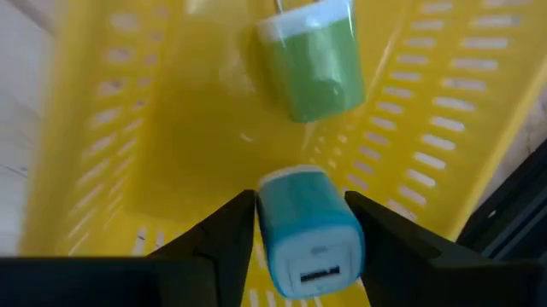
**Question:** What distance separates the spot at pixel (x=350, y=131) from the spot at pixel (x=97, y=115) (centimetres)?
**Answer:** About 9.7 centimetres.

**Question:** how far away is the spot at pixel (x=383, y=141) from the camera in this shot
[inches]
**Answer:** About 4.5 inches.

